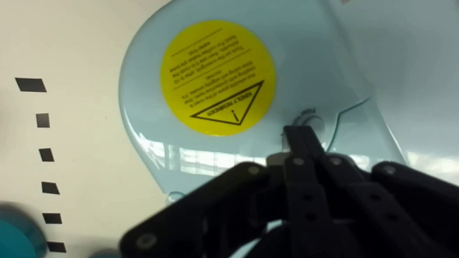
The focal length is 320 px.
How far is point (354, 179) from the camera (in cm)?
11.5
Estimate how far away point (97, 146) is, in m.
0.430
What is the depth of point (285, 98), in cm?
18.1
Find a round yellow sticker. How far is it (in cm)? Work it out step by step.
Pixel: (218, 76)
Opposite edges: (160, 78), (275, 78)
Apparent size = 275 - 160 = 115 px
Real size ≈ 6.6 cm
Depth = focal length × real size / apparent size = 320 × 6.6 / 115 = 18.4 cm
